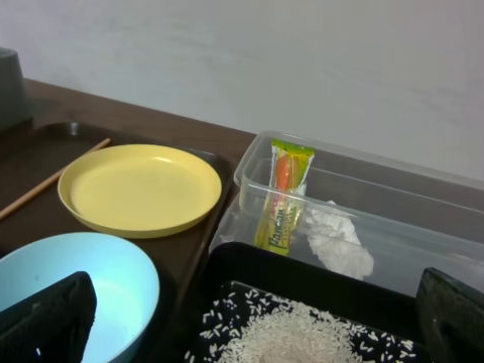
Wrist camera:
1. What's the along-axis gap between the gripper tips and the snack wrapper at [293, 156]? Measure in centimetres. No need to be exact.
approximately 26 cm
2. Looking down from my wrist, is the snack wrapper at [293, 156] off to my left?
no
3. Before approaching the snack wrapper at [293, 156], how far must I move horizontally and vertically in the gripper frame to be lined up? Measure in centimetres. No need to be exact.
right 5 cm / down 5 cm
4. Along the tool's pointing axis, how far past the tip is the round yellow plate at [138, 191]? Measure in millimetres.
approximately 286 mm
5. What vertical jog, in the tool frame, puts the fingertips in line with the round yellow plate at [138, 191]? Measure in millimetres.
down 108 mm
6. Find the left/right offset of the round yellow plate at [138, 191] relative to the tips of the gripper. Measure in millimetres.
left 137 mm
